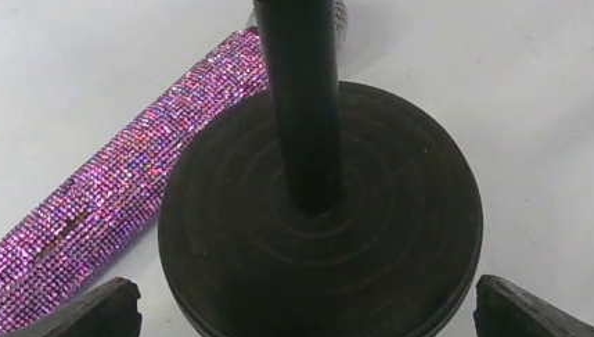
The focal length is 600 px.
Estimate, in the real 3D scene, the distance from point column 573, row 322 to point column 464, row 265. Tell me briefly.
57 millimetres or so.
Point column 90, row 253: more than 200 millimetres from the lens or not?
yes
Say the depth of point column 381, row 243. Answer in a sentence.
Its depth is about 166 millimetres.
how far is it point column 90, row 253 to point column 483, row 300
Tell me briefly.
Approximately 167 millimetres.
